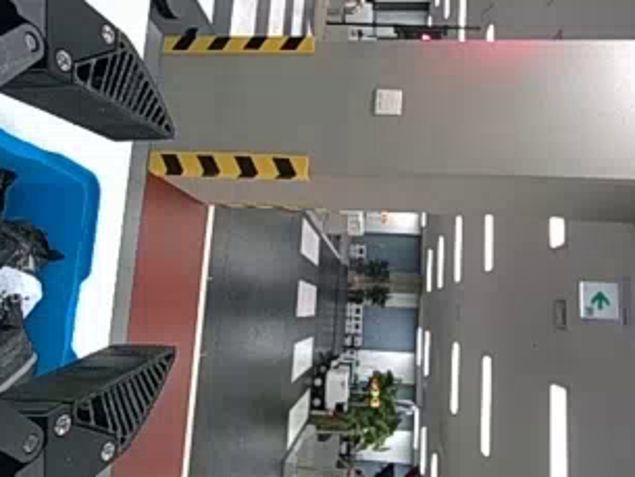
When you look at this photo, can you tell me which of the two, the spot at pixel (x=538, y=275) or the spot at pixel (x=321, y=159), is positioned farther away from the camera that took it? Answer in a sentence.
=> Between the spot at pixel (x=538, y=275) and the spot at pixel (x=321, y=159), the one lying at greater depth is the spot at pixel (x=538, y=275).
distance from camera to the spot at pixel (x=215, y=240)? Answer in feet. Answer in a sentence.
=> The photo places the spot at pixel (x=215, y=240) at a depth of 11.2 ft.
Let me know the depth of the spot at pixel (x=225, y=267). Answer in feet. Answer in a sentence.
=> From the viewpoint of this photo, the spot at pixel (x=225, y=267) is 12.1 ft away.
